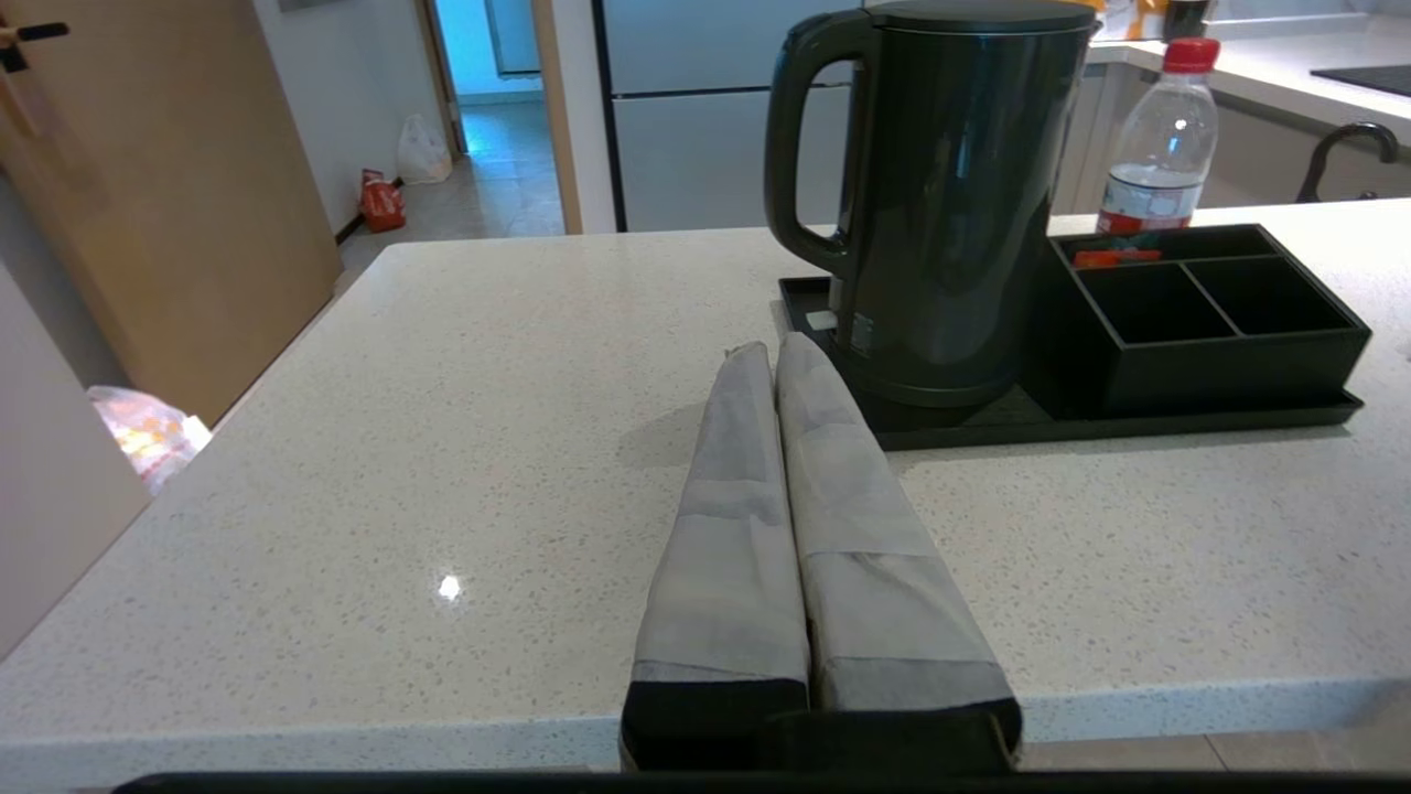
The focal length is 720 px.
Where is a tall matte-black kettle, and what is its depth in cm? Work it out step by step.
Position in the image: (947, 200)
Edges: (764, 153), (1047, 219)
Span in pixels = √((1047 - 764)² + (219 - 153)²) = 291 px
Actual span ≈ 18.3 cm
Depth = focal length · actual span / span in pixels = 720 · 18.3 / 291 = 45.3 cm
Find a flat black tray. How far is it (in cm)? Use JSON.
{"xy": [1102, 426], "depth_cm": 47.0}
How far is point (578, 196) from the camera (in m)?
2.07
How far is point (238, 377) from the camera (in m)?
2.23
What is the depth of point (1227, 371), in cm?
46.3
